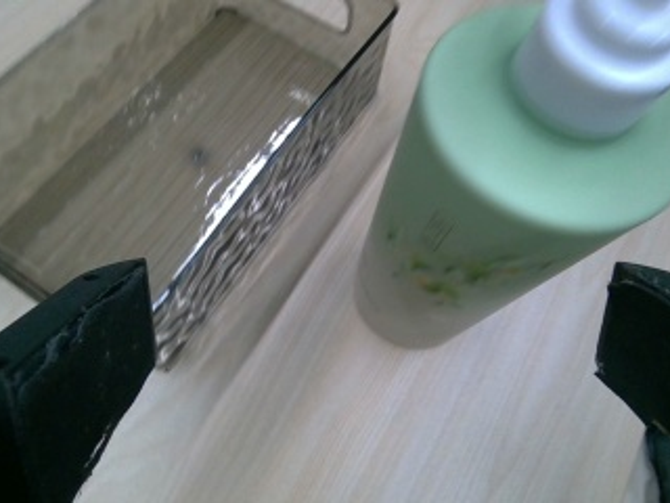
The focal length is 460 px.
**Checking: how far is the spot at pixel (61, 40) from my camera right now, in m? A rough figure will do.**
Its depth is about 0.26 m.

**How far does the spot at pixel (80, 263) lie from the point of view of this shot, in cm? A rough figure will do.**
About 29 cm.

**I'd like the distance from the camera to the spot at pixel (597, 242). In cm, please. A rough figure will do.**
12 cm.

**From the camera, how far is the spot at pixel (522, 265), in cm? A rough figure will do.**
Estimated at 14 cm.

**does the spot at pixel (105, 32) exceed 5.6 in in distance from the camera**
yes

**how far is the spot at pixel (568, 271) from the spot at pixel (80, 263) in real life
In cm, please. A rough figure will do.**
Around 32 cm.

